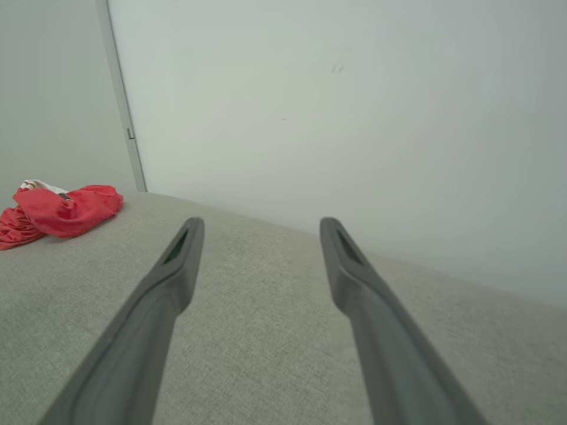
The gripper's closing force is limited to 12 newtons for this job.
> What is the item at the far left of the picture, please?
A crumpled red cloth item
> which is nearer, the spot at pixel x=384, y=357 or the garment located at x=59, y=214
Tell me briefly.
The spot at pixel x=384, y=357.
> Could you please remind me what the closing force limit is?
12 newtons
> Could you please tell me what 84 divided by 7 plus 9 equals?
21
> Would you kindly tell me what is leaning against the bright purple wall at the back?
The wall is white, not purple.
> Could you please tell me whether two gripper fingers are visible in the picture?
Yes, two gripper fingers are visible.
